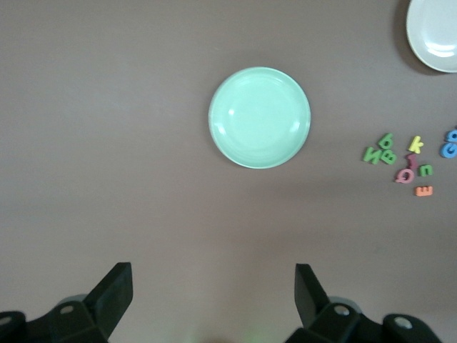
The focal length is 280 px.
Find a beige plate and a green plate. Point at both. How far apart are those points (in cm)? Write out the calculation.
Beige plate: at (435, 32), depth ≈ 54.0 cm
Green plate: at (260, 118), depth ≈ 57.6 cm
Difference in the image plane ≈ 37.8 cm
Depth difference = 57.6 − 54.0 = 3.6 cm
Straight-line distance = √(difference in the image plane² + depth difference²) = √(37.8² + 3.6²) = 38.0 cm
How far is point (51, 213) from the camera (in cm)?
62.0
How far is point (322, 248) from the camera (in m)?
0.638
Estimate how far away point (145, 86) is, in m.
0.566
